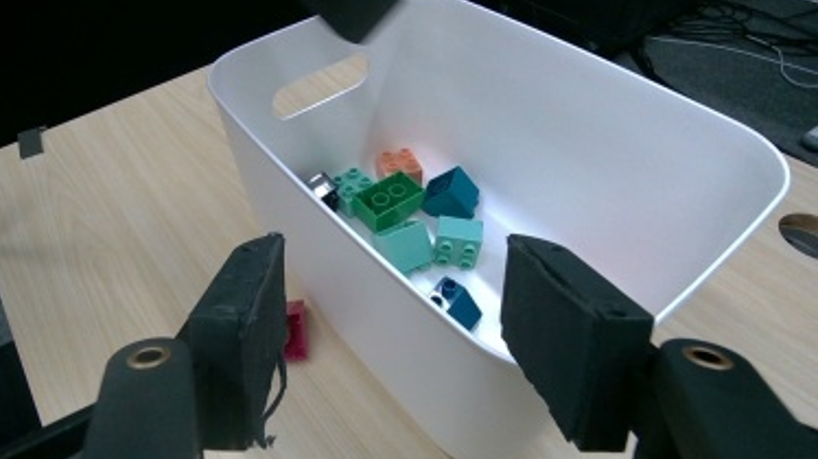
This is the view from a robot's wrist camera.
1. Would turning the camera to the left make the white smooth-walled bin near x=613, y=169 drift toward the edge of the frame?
Yes.
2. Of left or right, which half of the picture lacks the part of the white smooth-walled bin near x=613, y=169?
Left.
